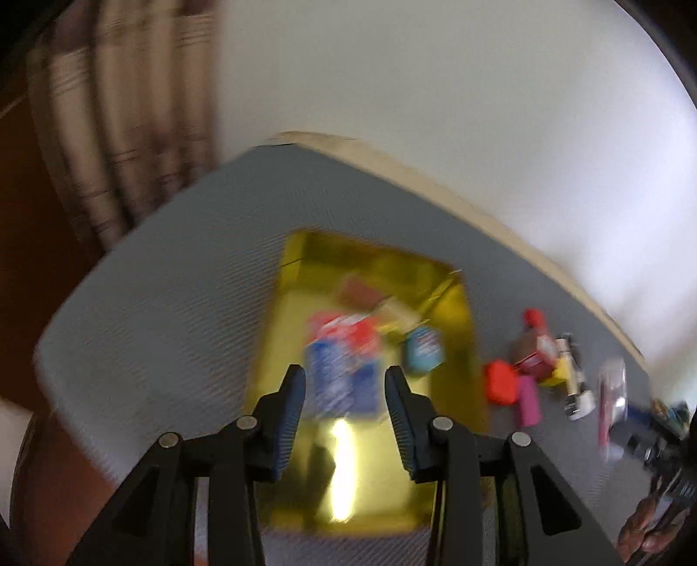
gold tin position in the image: <461, 313>
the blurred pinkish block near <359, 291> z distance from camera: 257 millimetres
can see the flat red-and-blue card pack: true
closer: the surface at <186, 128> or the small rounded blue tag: the small rounded blue tag
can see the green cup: false
